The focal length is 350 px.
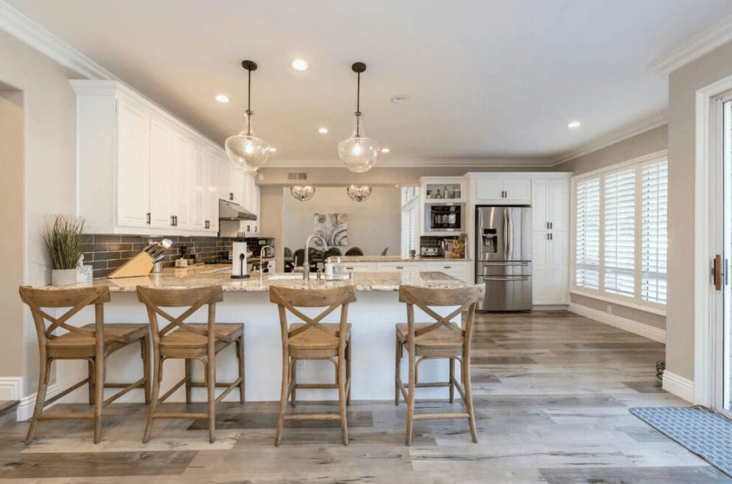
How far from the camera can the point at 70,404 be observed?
2.58m

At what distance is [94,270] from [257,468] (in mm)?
2286

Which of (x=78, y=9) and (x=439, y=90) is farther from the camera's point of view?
(x=439, y=90)

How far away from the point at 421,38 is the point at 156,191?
259 cm

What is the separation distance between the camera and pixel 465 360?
2.12 m

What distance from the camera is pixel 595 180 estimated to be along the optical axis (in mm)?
5267

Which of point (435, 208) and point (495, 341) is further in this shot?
point (435, 208)

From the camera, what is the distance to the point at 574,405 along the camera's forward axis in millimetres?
2592

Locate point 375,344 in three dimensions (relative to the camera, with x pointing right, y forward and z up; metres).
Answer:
(0.08, 2.71, -0.78)

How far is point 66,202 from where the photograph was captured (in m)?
2.64

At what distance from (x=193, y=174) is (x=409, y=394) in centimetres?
323

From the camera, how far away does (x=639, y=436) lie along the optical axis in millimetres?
2192

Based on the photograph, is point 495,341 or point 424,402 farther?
point 495,341

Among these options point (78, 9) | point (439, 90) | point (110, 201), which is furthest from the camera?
point (439, 90)

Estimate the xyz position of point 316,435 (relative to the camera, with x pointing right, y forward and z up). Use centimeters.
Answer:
(-31, 218, -119)

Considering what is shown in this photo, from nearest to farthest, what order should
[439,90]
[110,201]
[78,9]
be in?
[78,9] → [110,201] → [439,90]

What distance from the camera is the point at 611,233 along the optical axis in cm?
488

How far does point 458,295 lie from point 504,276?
4.14 m

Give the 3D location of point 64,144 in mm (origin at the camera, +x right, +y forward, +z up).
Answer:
(-2226, 2615, 723)

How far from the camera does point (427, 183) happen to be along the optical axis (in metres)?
6.14

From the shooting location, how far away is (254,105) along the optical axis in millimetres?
3646

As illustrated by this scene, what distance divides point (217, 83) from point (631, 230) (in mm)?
5081

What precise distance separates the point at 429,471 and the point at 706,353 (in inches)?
87.9
